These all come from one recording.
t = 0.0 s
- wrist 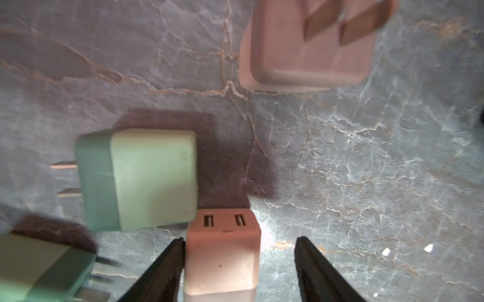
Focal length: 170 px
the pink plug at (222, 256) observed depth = 8.6 cm
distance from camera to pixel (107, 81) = 8.4 cm
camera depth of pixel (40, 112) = 8.2 cm
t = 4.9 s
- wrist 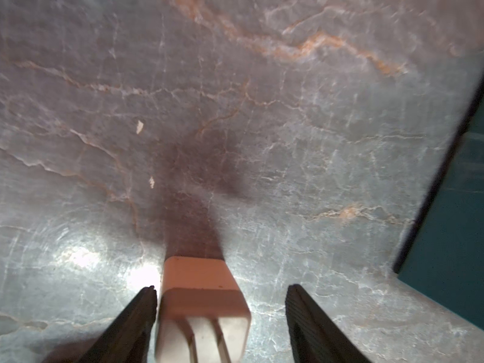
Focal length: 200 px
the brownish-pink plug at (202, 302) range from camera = 8.8 cm
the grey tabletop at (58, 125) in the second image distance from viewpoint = 9.2 cm
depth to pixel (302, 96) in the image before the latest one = 10.4 cm
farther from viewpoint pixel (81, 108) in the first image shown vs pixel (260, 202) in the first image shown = pixel (260, 202) in the first image shown
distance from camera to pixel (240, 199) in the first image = 11.0 cm
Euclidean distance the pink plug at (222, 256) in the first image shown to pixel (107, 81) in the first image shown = 10.0 cm
